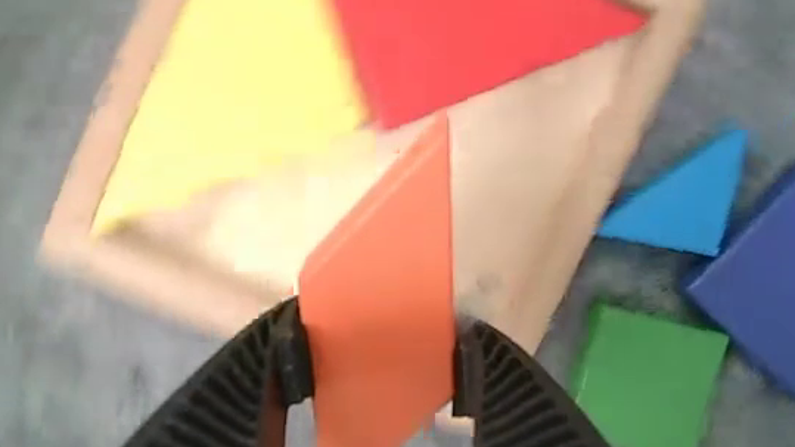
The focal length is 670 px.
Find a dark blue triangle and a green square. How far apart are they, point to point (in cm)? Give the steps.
Dark blue triangle: pixel (769, 275), depth ≈ 16.8 cm
Green square: pixel (651, 381), depth ≈ 17.0 cm
Gap in the image plane ≈ 3.9 cm
Depth gap = 17.0 - 16.8 = 0.2 cm
Straight-line distance = sqrt(gap in the image plane^2 + depth gap^2) = sqrt(3.9^2 + 0.2^2) = 3.9 cm
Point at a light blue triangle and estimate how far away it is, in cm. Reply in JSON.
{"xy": [679, 204], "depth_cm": 16.5}
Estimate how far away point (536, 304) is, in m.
0.164
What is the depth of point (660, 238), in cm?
16.6
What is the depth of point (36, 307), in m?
0.169
